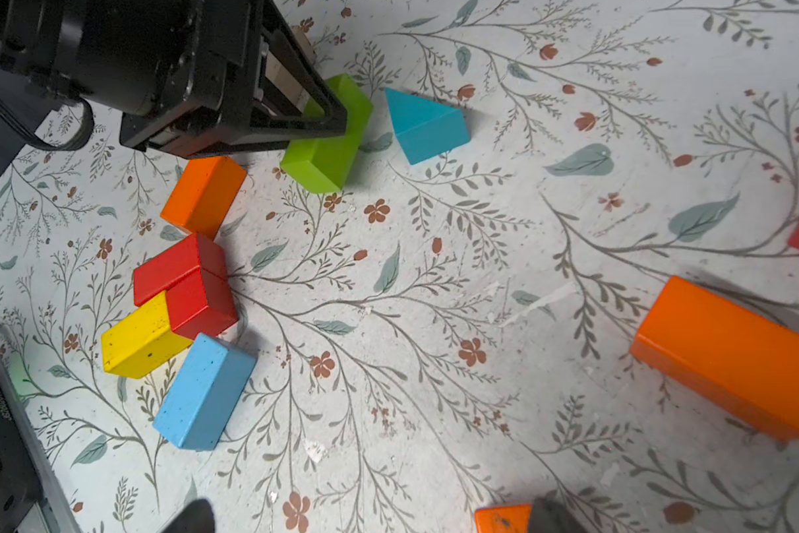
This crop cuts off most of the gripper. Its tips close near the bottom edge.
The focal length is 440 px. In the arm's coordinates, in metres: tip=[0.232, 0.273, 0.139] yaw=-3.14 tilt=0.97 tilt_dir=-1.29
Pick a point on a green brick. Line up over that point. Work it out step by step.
Green brick: pixel (315, 161)
Where the gripper would land: (471, 516)
Offset right in the image ≈ -0.070 m
Offset up in the image ≈ 0.167 m
Image right, in the arm's axes = (cos(yaw), sin(yaw)) = (cos(-3.14), sin(-3.14)) = (-1.000, -0.002)
Image up, in the arm's axes = (-sin(yaw), cos(yaw)) = (0.002, -1.000)
Move = offset right · image right + offset up · image up = -0.070 · (-1.000, -0.002) + 0.167 · (0.002, -1.000) = (0.070, -0.167) m
Goal = tip + move = (0.232, 0.273) + (0.070, -0.167) = (0.302, 0.106) m
Distance to move = √(0.070² + (-0.167)²) = 0.181 m
Lined up already (within 0.02 m)? 0.181 ≥ 0.02, so no
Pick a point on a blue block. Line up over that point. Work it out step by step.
Blue block: pixel (201, 401)
Where the gripper would land: (471, 516)
Offset right in the image ≈ -0.149 m
Offset up in the image ≈ 0.051 m
Image right, in the arm's axes = (cos(yaw), sin(yaw)) = (cos(-3.14), sin(-3.14)) = (-1.000, -0.002)
Image up, in the arm's axes = (-sin(yaw), cos(yaw)) = (0.002, -1.000)
Move = offset right · image right + offset up · image up = -0.149 · (-1.000, -0.002) + 0.051 · (0.002, -1.000) = (0.149, -0.051) m
Goal = tip + move = (0.232, 0.273) + (0.149, -0.051) = (0.381, 0.222) m
Distance to move = √(0.149² + (-0.051)²) = 0.157 m
Lined up already (within 0.02 m)? 0.157 ≥ 0.02, so no
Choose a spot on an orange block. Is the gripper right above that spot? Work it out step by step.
Orange block: pixel (772, 376)
Where the gripper would land: (471, 516)
Offset right in the image ≈ 0.111 m
Offset up in the image ≈ 0.043 m
Image right, in the arm's axes = (cos(yaw), sin(yaw)) = (cos(-3.14), sin(-3.14)) = (-1.000, -0.002)
Image up, in the arm's axes = (-sin(yaw), cos(yaw)) = (0.002, -1.000)
Move = offset right · image right + offset up · image up = 0.111 · (-1.000, -0.002) + 0.043 · (0.002, -1.000) = (-0.111, -0.043) m
Goal = tip + move = (0.232, 0.273) + (-0.111, -0.043) = (0.121, 0.230) m
Distance to move = √((-0.111)² + (-0.043)²) = 0.119 m
Lined up (within 0.02 m)? 0.119 ≥ 0.02, so no
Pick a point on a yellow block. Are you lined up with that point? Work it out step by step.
Yellow block: pixel (140, 343)
Where the gripper would land: (471, 516)
Offset right in the image ≈ -0.206 m
Offset up in the image ≈ 0.089 m
Image right, in the arm's axes = (cos(yaw), sin(yaw)) = (cos(-3.14), sin(-3.14)) = (-1.000, -0.002)
Image up, in the arm's axes = (-sin(yaw), cos(yaw)) = (0.002, -1.000)
Move = offset right · image right + offset up · image up = -0.206 · (-1.000, -0.002) + 0.089 · (0.002, -1.000) = (0.206, -0.089) m
Goal = tip + move = (0.232, 0.273) + (0.206, -0.089) = (0.438, 0.184) m
Distance to move = √(0.206² + (-0.089)²) = 0.224 m
Lined up (within 0.02 m)? 0.224 ≥ 0.02, so no
